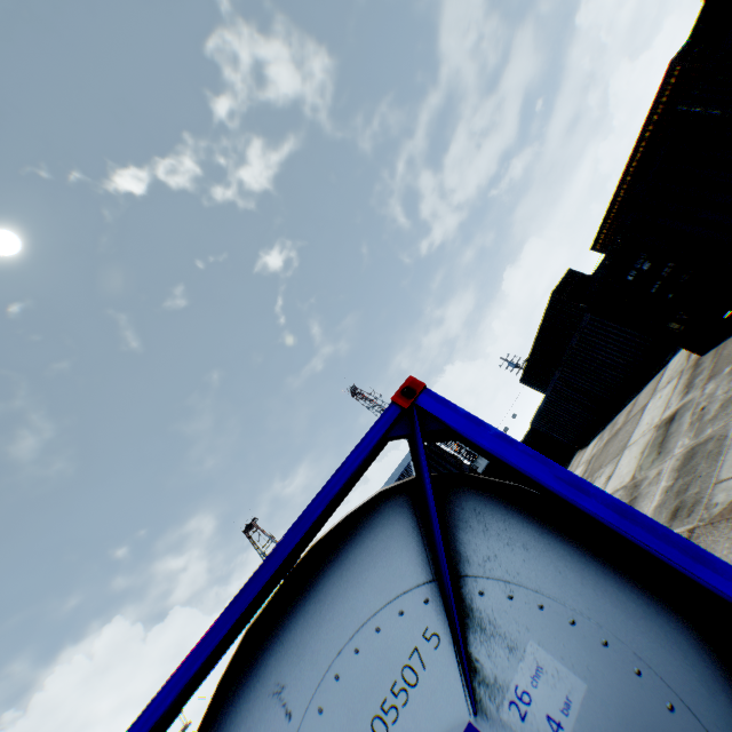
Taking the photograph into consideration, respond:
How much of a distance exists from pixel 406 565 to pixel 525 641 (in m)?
0.62

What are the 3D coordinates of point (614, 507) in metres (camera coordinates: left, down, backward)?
(-1.27, 0.72, -1.86)

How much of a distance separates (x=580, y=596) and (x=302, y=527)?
1450 mm

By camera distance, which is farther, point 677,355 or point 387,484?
point 677,355

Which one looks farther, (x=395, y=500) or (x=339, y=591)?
(x=395, y=500)

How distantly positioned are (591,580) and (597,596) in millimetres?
70

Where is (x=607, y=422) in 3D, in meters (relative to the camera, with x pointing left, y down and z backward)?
(-11.41, 2.67, -17.27)

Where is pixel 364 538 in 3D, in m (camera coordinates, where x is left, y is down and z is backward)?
(0.01, 1.02, -2.16)

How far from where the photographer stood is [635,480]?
8445 mm

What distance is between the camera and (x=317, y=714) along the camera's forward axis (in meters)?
1.70

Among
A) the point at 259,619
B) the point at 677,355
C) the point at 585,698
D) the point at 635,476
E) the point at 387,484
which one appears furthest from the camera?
the point at 677,355

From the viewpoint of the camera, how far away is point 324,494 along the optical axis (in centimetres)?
215

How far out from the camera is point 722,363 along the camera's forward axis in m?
7.51

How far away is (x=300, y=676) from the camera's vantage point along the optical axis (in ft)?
5.95

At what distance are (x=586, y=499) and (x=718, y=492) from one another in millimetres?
4726

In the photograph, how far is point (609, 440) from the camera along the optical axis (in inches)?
565

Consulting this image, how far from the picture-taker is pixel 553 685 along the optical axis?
1.57 m

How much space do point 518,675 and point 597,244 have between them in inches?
1318

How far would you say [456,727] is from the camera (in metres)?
1.53

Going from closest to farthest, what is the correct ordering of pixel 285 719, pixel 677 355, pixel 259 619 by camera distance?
pixel 285 719 < pixel 259 619 < pixel 677 355

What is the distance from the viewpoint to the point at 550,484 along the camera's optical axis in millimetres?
1970

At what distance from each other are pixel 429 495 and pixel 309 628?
3.07 ft
